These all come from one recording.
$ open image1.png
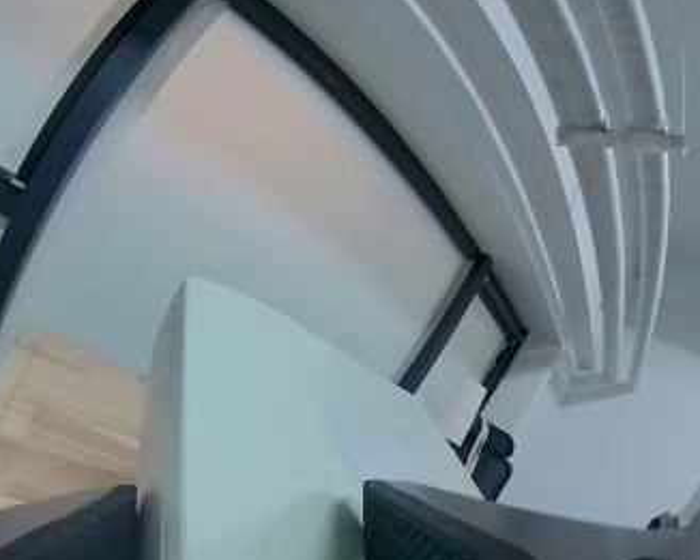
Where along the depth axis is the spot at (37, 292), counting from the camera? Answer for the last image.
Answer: ~618 mm.
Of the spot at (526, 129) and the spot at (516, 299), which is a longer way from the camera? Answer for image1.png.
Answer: The spot at (516, 299).
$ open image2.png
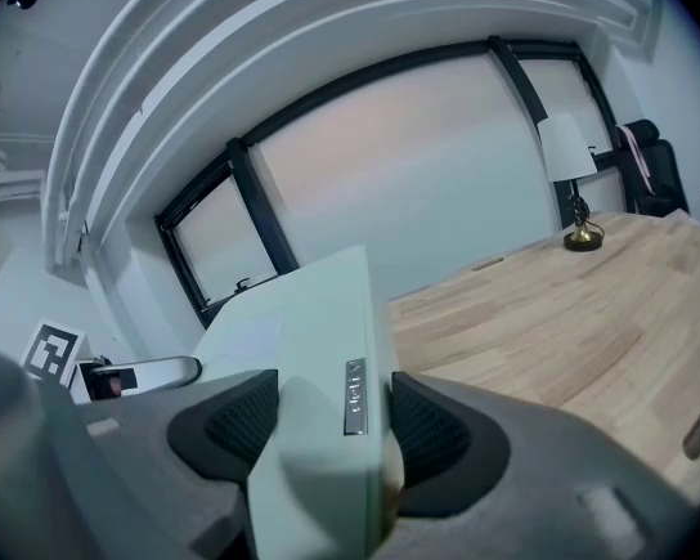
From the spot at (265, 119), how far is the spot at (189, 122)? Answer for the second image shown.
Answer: ~389 mm.
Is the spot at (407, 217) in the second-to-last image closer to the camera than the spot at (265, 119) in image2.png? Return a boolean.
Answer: False
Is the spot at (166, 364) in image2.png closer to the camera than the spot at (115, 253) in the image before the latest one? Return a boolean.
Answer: True
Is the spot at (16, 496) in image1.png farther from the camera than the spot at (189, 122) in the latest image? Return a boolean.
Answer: False
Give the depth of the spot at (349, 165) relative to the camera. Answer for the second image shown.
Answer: ~886 mm.
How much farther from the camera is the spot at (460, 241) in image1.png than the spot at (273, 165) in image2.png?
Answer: 625 mm.
